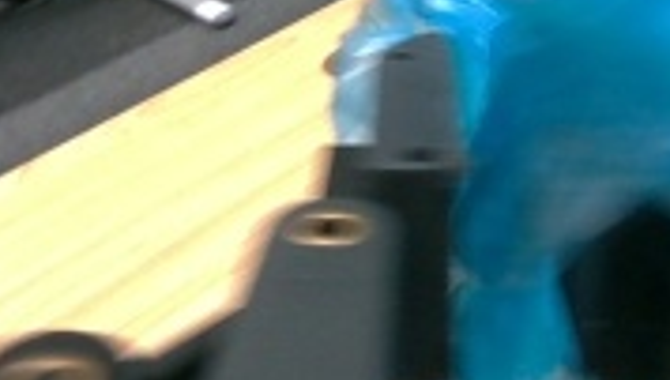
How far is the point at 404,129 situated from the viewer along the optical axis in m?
0.09

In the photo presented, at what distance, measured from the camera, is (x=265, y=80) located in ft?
1.95

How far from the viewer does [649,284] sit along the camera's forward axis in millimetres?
87

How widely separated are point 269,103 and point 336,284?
0.51 meters

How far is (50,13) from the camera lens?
2.19 m

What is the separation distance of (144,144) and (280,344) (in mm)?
504

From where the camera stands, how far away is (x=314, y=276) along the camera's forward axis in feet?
0.23

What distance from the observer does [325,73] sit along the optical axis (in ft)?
1.94

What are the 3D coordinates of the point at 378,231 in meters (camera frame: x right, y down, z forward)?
(0.004, 0.004, 0.076)

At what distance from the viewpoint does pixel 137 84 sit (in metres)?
1.86

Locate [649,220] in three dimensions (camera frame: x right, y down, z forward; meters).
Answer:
(0.034, 0.003, 0.085)

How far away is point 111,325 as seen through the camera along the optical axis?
1.424 feet

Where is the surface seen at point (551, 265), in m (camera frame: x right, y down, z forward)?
(0.026, 0.009, 0.096)

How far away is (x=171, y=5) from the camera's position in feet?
6.99

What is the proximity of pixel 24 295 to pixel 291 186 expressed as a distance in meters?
0.15
